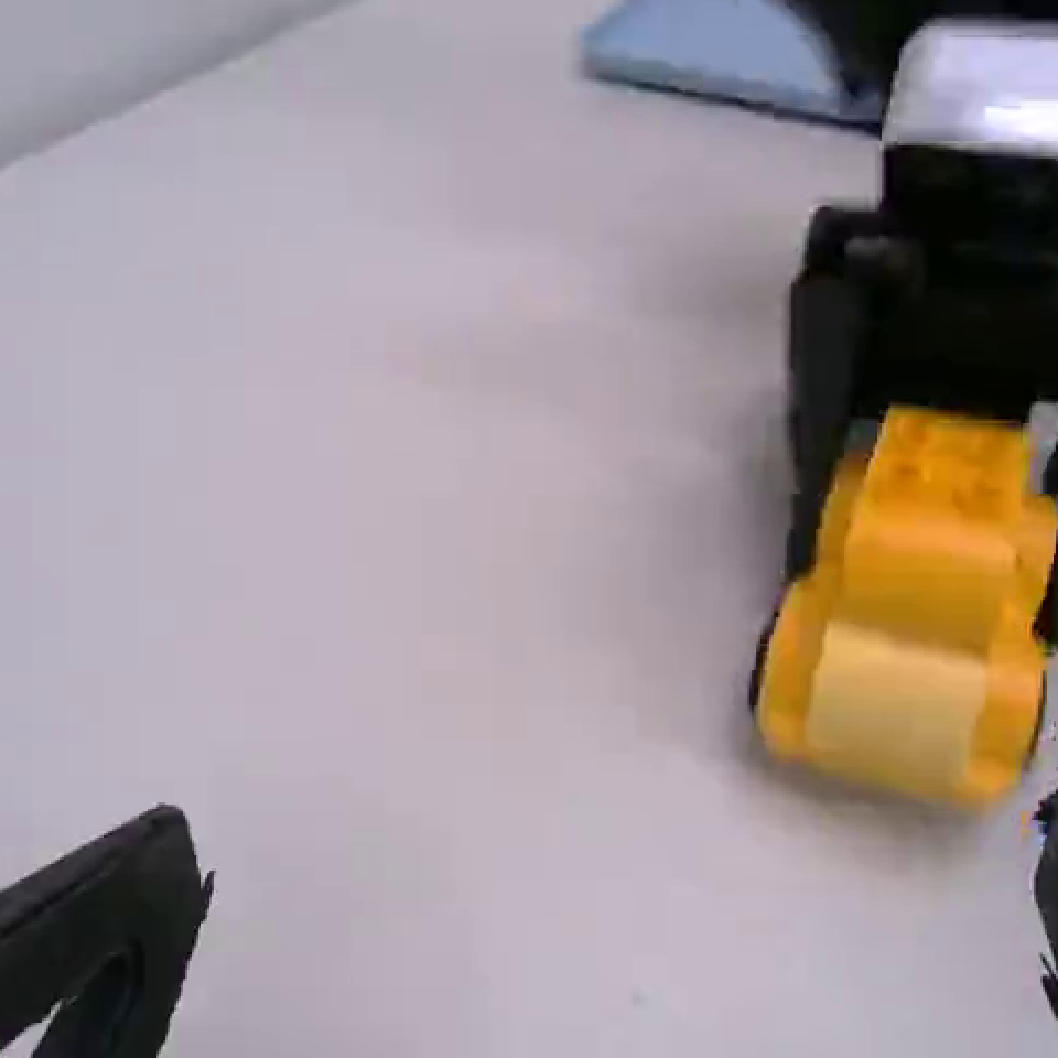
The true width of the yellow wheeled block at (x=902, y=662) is 5.0 centimetres.
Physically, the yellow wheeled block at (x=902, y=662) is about 8.6 centimetres in length.
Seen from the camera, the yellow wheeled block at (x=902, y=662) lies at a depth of 17.7 centimetres.
